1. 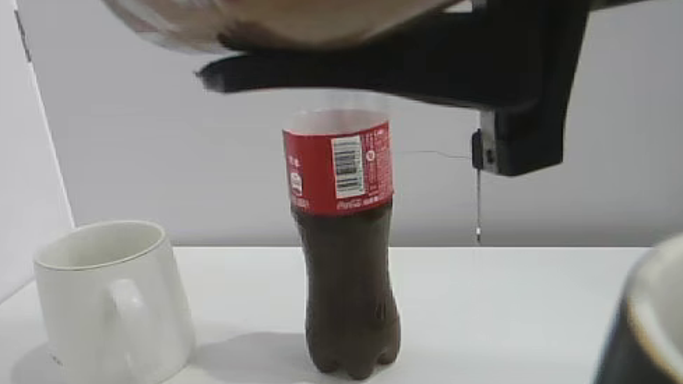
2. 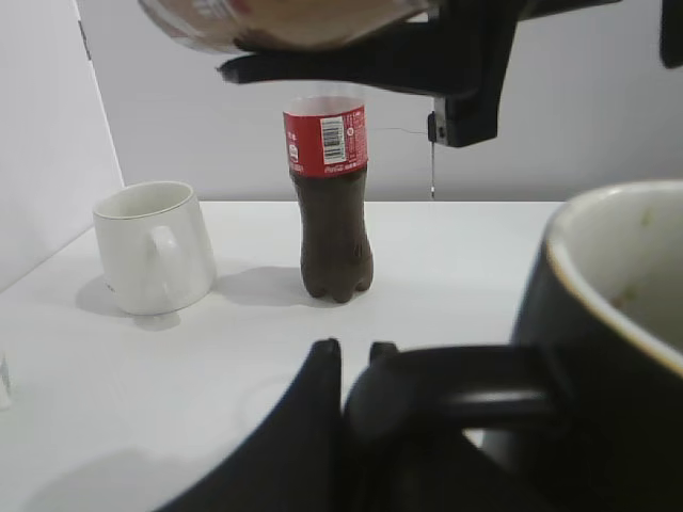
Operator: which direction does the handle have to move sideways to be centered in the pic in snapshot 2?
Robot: Right
